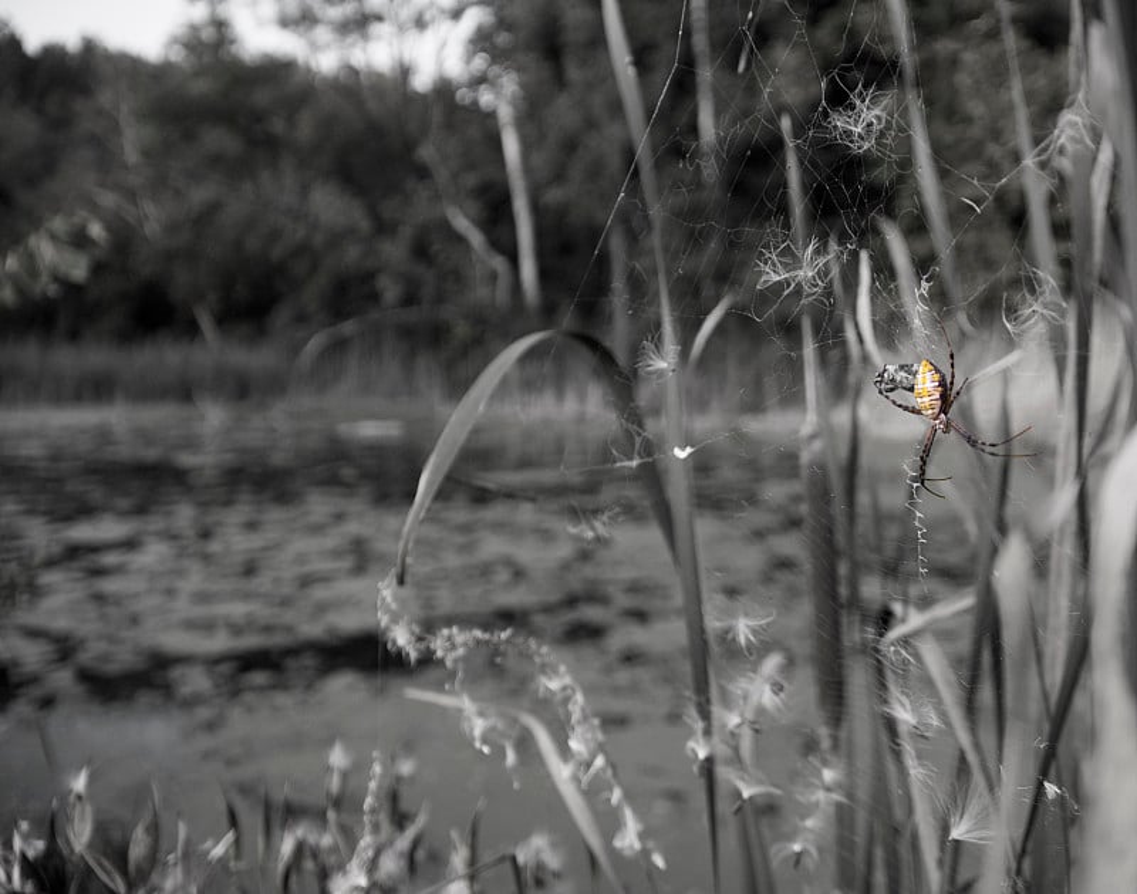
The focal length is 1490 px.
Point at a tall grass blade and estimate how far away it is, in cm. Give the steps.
Pixel: (822, 563)
Edges: (805, 316), (834, 755)
Size in pixels = √((834 − 805)² + (755 − 316)²) = 440 px
True size ≈ 16.1 cm
Depth = focal length × true size / size in pixels = 1490 × 16.1 / 440 = 54.5 cm
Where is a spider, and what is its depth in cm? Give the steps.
Pixel: (935, 405)
Edges: (901, 364), (1008, 458)
Size in pixels = √((1008 − 901)² + (458 − 364)²) = 142 px
True size ≈ 4.1 cm
Depth = focal length × true size / size in pixels = 1490 × 4.1 / 142 = 43.0 cm
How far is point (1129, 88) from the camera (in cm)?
32.9
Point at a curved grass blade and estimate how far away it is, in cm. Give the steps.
Pixel: (475, 412)
Edges: (424, 466), (634, 401)
Size in pixels = √((634 − 424)² + (466 − 401)²) = 220 px
True size ≈ 6.8 cm
Depth = focal length × true size / size in pixels = 1490 × 6.8 / 220 = 46.1 cm
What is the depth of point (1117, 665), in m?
0.292
